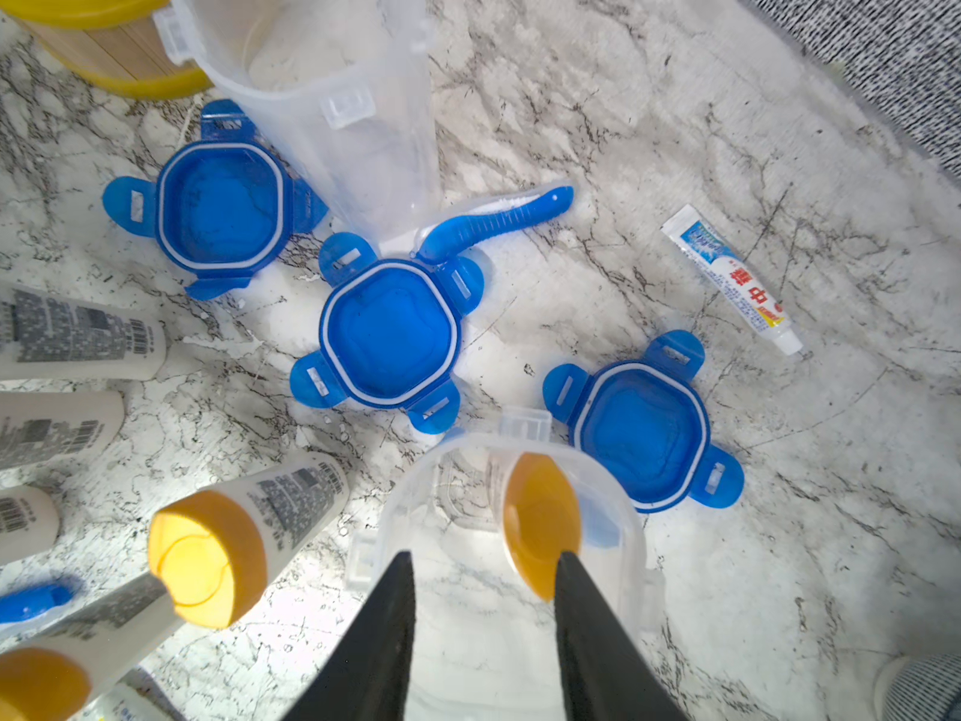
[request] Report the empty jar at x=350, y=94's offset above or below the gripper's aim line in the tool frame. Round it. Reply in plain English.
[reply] The gripper's vertical error to the empty jar at x=350, y=94, expressed in its own frame, is 10 centimeters up.
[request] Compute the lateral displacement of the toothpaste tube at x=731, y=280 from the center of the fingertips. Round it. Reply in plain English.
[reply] Seen from the wrist camera, the toothpaste tube at x=731, y=280 is offset from the fingertips by 16 centimeters right.
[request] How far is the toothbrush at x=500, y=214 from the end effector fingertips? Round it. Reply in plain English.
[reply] Distance from the claw tips to the toothbrush at x=500, y=214 is estimated at 20 centimeters.
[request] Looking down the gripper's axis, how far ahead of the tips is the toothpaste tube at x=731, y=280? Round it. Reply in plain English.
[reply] The approach depth from the fingertips to the toothpaste tube at x=731, y=280 is about 19 centimeters.
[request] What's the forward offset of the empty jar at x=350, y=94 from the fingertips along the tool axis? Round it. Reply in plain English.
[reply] In the pointing direction, the distance still to close between the jaws and the empty jar at x=350, y=94 is 8 centimeters.
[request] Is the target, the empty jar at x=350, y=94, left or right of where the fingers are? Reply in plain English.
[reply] The empty jar at x=350, y=94 is positioned to the gripper's left.
